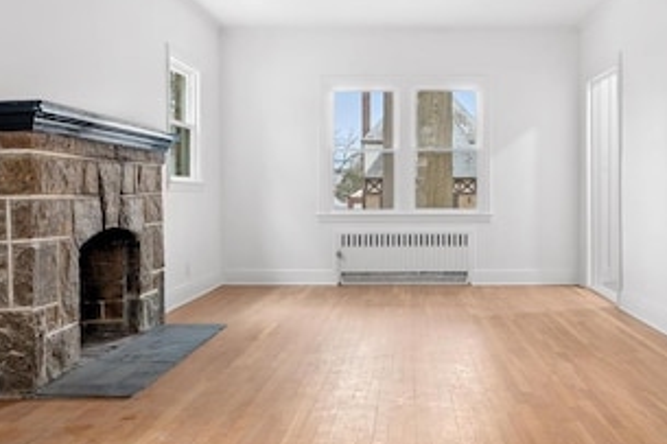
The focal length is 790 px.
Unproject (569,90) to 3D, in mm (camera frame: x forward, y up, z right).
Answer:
(8276, 1408, 2540)

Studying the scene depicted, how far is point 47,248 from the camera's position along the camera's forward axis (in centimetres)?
409

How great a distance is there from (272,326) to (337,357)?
1.23m

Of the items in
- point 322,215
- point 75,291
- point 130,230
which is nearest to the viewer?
point 75,291

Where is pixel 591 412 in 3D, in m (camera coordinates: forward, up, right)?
(3.48, -0.86, 1.17)

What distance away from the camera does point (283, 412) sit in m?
3.64

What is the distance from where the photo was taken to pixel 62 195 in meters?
4.26

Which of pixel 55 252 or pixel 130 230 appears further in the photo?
pixel 130 230

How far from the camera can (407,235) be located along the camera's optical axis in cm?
844

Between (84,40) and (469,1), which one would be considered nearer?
(84,40)

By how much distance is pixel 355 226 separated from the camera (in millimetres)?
8511

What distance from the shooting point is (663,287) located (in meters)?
5.55

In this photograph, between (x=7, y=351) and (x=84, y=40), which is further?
(x=84, y=40)

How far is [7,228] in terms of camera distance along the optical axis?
3973 mm

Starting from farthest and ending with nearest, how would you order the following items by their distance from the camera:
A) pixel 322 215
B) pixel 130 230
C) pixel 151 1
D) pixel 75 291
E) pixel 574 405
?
pixel 322 215 > pixel 151 1 > pixel 130 230 > pixel 75 291 > pixel 574 405

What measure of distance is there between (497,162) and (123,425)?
5778 millimetres

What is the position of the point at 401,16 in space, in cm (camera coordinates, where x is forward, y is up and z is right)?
(783, 205, 69)

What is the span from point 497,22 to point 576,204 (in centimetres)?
210

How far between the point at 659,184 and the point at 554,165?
272 centimetres

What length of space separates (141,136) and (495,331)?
110 inches

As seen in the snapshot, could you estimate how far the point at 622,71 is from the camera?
6.55 meters

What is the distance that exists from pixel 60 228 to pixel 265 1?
3.77m

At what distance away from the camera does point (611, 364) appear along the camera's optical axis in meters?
4.46
